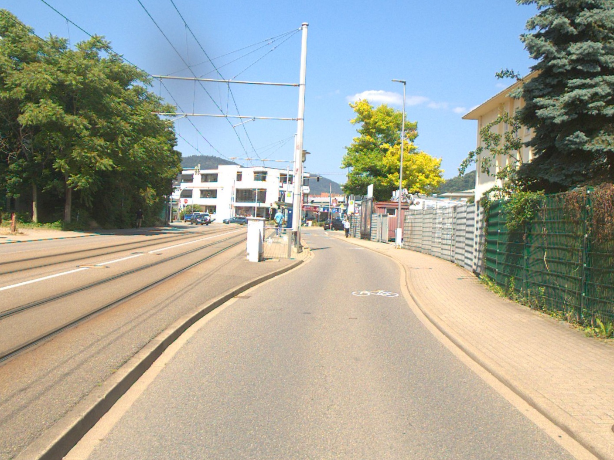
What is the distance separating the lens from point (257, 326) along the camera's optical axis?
32.5 ft

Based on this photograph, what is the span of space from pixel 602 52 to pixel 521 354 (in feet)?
29.4

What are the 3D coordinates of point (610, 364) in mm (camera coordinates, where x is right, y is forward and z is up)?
(3163, 7341, -1338)

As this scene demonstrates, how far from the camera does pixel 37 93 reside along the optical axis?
4234 cm

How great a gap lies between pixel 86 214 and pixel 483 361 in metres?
43.6

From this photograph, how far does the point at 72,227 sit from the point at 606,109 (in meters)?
37.8

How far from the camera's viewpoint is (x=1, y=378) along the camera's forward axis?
5812mm

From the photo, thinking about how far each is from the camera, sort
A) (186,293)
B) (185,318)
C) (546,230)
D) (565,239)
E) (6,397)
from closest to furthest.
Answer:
(6,397) < (185,318) < (565,239) < (546,230) < (186,293)

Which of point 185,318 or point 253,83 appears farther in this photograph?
point 253,83

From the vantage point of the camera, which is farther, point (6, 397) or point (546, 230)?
point (546, 230)

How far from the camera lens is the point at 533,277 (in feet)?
40.6

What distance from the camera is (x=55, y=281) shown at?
1338 cm

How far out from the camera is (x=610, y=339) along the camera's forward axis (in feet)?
28.6

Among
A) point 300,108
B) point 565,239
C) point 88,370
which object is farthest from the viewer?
point 300,108

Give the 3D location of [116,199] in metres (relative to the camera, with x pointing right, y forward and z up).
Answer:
(-14.80, 54.82, 2.29)

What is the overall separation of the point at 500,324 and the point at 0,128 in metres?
44.7

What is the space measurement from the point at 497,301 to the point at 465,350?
16.1ft

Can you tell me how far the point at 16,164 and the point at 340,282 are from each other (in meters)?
34.6

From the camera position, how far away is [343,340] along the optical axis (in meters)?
8.87

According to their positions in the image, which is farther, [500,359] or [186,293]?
[186,293]

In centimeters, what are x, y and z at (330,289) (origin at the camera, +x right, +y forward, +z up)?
(52, 1553, -126)

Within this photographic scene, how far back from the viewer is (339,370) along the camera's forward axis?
712 cm

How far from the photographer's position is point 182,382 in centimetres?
656
